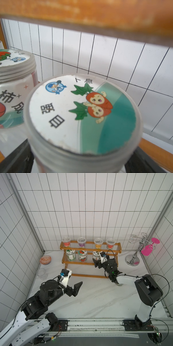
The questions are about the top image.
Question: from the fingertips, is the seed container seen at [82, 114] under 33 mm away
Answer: no

